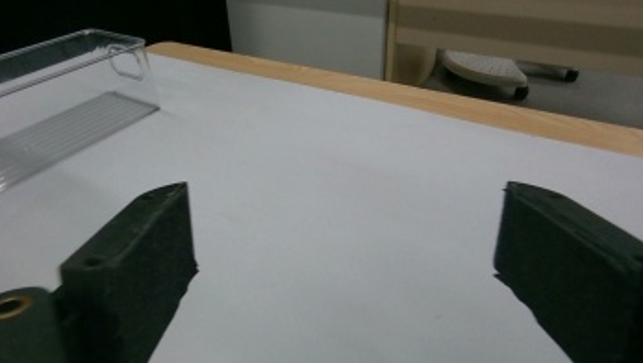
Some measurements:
**Question:** How much distance separates the camera from the surface at column 404, row 123?
**Answer:** 15.2 inches

**Question:** The surface at column 12, row 256 — depth?
**Answer:** 10.2 inches

**Question:** What distance separates the surface at column 162, row 271 from the camera?
**Answer:** 3.2 inches

**Question:** Need depth of the surface at column 12, row 215 from the camera.
**Answer:** 11.6 inches

**Question:** Along the camera's depth axis, how much farther is the surface at column 630, row 102 than the surface at column 269, row 173?
**Answer:** 55.7 inches

